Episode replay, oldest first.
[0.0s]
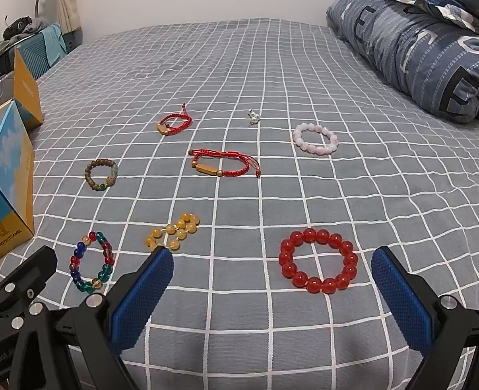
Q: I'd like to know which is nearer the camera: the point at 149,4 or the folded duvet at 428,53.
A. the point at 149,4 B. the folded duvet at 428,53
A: B. the folded duvet at 428,53
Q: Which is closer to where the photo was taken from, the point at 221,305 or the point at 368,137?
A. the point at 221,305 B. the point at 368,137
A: A. the point at 221,305
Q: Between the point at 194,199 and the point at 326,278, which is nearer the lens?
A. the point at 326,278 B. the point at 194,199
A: A. the point at 326,278
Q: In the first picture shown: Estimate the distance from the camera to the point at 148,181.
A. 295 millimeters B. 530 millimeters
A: A. 295 millimeters
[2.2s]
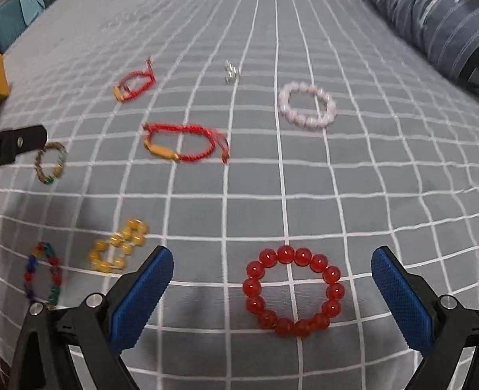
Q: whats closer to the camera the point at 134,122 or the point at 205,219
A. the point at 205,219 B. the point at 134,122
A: A. the point at 205,219
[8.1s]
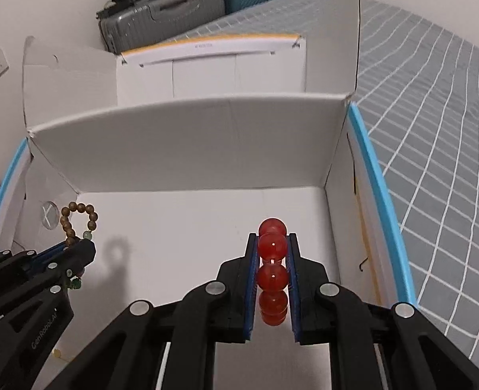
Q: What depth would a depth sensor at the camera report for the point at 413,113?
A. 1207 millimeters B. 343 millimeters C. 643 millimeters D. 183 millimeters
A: B. 343 millimeters
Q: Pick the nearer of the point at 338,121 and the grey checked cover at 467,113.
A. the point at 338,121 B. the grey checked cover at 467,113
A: A. the point at 338,121
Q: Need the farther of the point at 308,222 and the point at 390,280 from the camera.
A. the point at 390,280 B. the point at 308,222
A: B. the point at 308,222
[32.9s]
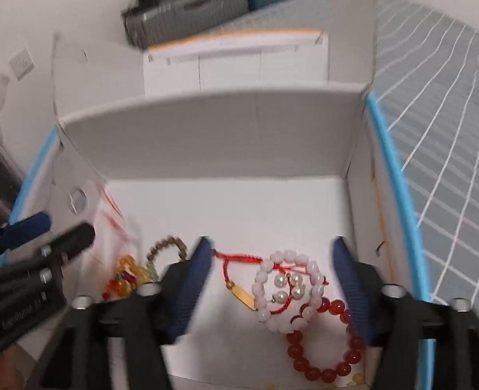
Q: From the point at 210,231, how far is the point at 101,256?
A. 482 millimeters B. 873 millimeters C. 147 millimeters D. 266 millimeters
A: C. 147 millimeters
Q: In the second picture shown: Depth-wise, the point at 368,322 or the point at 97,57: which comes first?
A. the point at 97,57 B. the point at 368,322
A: B. the point at 368,322
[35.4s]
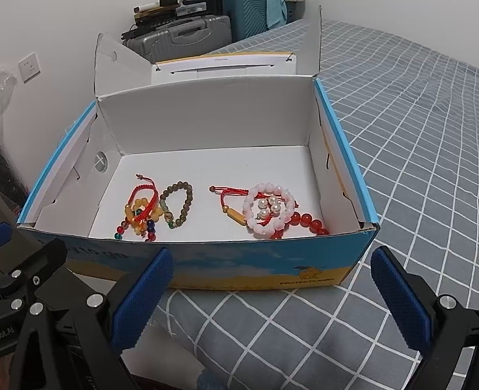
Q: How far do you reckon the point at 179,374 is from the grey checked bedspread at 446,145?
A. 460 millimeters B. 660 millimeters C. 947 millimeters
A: C. 947 millimeters
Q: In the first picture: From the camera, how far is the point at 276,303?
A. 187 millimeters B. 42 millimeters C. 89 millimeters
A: A. 187 millimeters
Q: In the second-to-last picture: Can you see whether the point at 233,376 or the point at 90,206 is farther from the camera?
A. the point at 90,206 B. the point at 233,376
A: A. the point at 90,206
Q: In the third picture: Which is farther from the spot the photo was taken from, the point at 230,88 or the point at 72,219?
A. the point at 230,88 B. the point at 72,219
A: A. the point at 230,88
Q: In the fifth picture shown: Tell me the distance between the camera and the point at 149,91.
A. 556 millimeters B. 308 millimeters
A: B. 308 millimeters
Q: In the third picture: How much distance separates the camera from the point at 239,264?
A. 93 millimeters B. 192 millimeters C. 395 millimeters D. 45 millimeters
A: A. 93 millimeters
